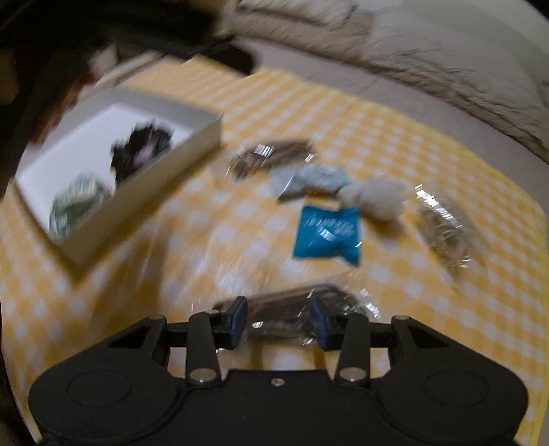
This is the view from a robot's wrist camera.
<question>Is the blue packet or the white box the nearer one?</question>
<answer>It looks like the blue packet is nearer.</answer>
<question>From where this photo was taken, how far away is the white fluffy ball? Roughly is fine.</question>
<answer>Looks like 248mm.</answer>
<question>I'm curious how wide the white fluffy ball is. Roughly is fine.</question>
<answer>That'd be about 45mm.</answer>
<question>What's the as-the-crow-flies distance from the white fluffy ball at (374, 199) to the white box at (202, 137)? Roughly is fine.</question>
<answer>About 225mm.</answer>
